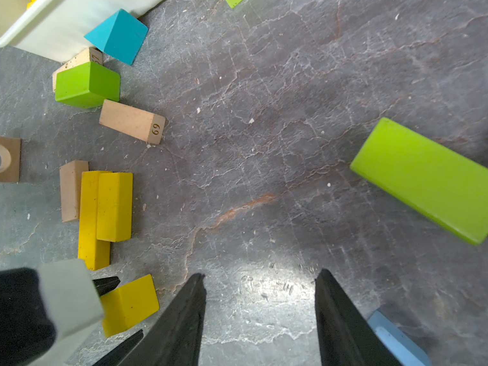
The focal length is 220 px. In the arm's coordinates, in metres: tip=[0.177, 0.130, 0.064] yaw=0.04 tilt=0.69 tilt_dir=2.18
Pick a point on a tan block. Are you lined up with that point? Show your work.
Tan block: at (131, 120)
Going straight down, the gripper lands at: (293, 255)
Gap right in the image ≈ -0.148 m
Gap up in the image ≈ 0.100 m
Image right, in the arm's axes = (cos(yaw), sin(yaw)) = (cos(0.04), sin(0.04)) = (0.999, 0.040)
Image up, in the arm's axes = (-sin(yaw), cos(yaw)) = (-0.040, 0.999)
Move = gap right * image right + gap up * image up = -0.148 * (0.999, 0.040) + 0.100 * (-0.040, 0.999) = (-0.152, 0.094) m
Target = tip + move = (0.177, 0.130) + (-0.152, 0.094) = (0.025, 0.224) m
Distance to move = sqrt((-0.152)^2 + 0.094^2) = 0.179 m
Lined up (within 0.02 m)? 0.179 >= 0.02, so no
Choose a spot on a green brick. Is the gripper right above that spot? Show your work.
Green brick: at (458, 192)
Going straight down, the gripper lands at: (293, 255)
Gap right in the image ≈ 0.081 m
Gap up in the image ≈ 0.040 m
Image right, in the arm's axes = (cos(yaw), sin(yaw)) = (cos(0.04), sin(0.04)) = (0.999, 0.040)
Image up, in the arm's axes = (-sin(yaw), cos(yaw)) = (-0.040, 0.999)
Move = gap right * image right + gap up * image up = 0.081 * (0.999, 0.040) + 0.040 * (-0.040, 0.999) = (0.079, 0.043) m
Target = tip + move = (0.177, 0.130) + (0.079, 0.043) = (0.256, 0.173) m
Distance to move = sqrt(0.079^2 + 0.043^2) = 0.090 m
Lined up (within 0.02 m)? 0.090 >= 0.02, so no
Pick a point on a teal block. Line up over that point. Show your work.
Teal block: at (118, 36)
Going straight down, the gripper lands at: (293, 255)
Gap right in the image ≈ -0.159 m
Gap up in the image ≈ 0.175 m
Image right, in the arm's axes = (cos(yaw), sin(yaw)) = (cos(0.04), sin(0.04)) = (0.999, 0.040)
Image up, in the arm's axes = (-sin(yaw), cos(yaw)) = (-0.040, 0.999)
Move = gap right * image right + gap up * image up = -0.159 * (0.999, 0.040) + 0.175 * (-0.040, 0.999) = (-0.166, 0.168) m
Target = tip + move = (0.177, 0.130) + (-0.166, 0.168) = (0.011, 0.298) m
Distance to move = sqrt((-0.166)^2 + 0.168^2) = 0.236 m
Already lined up (within 0.02 m)? 0.236 >= 0.02, so no
